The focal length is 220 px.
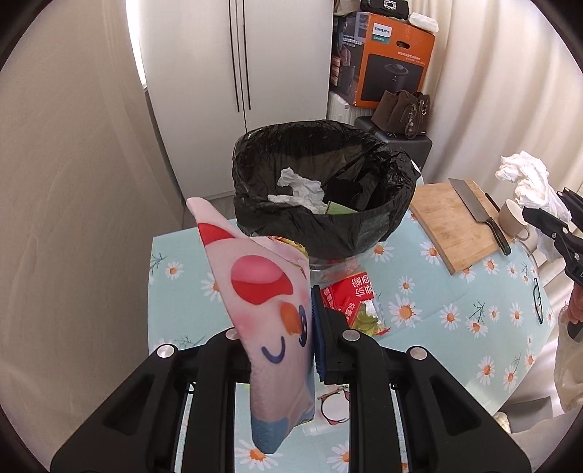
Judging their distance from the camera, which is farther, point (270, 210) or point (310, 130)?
point (310, 130)

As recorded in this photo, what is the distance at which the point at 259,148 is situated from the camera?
34.6 cm

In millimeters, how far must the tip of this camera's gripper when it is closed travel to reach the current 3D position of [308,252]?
135

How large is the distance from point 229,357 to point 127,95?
1.055 m

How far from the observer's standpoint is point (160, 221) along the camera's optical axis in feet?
3.067

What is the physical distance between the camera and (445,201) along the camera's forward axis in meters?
0.487

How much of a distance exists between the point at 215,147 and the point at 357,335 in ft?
4.492

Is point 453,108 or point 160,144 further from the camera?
point 160,144

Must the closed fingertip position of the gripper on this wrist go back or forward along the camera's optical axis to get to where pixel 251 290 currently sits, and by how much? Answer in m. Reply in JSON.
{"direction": "back", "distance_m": 0.065}

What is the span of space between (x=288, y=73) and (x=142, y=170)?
883 millimetres

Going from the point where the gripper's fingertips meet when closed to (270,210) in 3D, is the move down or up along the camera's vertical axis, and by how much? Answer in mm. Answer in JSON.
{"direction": "up", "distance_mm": 62}

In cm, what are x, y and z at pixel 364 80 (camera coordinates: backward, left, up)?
(-84.8, -35.5, 75.2)

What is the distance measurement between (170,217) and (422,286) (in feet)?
3.761

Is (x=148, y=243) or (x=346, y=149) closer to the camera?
(x=346, y=149)

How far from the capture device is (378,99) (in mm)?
943

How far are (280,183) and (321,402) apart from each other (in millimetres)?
378

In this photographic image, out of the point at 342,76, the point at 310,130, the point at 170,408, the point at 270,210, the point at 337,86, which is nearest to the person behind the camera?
the point at 170,408

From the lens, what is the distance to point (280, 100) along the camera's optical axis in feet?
3.600

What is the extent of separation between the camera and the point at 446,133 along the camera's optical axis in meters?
0.864

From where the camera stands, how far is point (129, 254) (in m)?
0.613

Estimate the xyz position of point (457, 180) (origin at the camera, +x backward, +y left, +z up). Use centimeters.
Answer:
(-54.6, -52.1, 17.7)

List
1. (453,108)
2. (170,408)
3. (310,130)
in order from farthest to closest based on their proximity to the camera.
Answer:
1. (453,108)
2. (310,130)
3. (170,408)

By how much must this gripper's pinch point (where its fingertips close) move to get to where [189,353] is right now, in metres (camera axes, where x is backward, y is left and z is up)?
(0.058, 0.039, -0.011)

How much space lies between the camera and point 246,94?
1.012m

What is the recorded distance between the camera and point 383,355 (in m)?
0.068

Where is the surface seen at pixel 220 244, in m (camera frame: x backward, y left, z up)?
(-0.067, 0.022, -0.002)

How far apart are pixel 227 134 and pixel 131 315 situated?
3.498 feet
